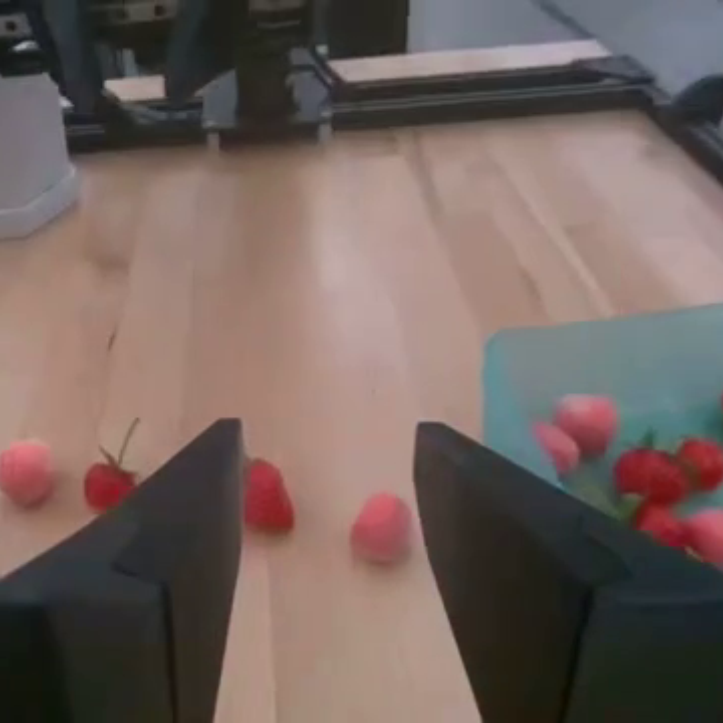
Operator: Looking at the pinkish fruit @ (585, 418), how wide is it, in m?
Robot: Approximately 0.028 m.
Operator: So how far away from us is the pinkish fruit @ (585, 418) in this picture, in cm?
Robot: Its depth is about 32.8 cm.
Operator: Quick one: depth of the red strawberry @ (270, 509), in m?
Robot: 0.314 m, roughly.
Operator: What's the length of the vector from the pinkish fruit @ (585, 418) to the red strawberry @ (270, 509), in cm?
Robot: Roughly 16.5 cm in a straight line.
